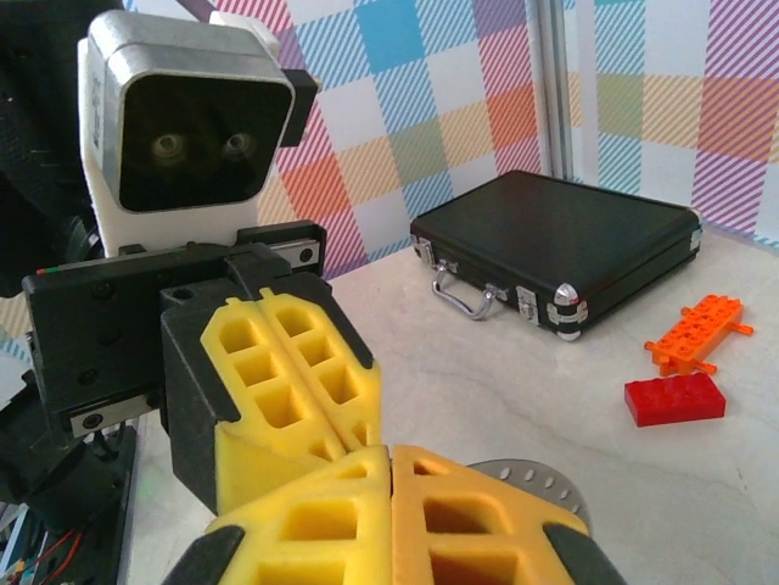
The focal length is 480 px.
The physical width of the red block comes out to 4cm.
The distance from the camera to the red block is 37cm.
